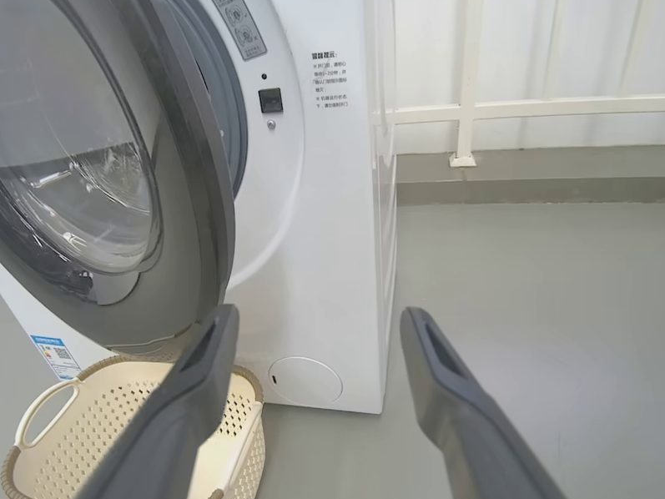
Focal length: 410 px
Where along the depth axis is point (515, 186), counting from the camera? Measure in mm. Return JSON.
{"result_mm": 1076}
depth of point (88, 379)
Measure in mm. Return JSON.
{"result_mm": 527}
closer one? point (377, 365) / point (172, 93)
Return JSON.
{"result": "point (172, 93)"}
Which is the more faraway one, point (652, 446) or point (299, 226)? Return JSON.
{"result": "point (652, 446)"}
depth of point (274, 368)
Measure in mm. Return JSON.
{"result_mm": 544}
What's the distance between point (299, 226) and point (88, 379)? Measure in mm. Return JSON.
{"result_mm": 367}
I'd like to know the distance between point (377, 365) and point (274, 368). Measure in mm. Return JSON.
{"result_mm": 137}
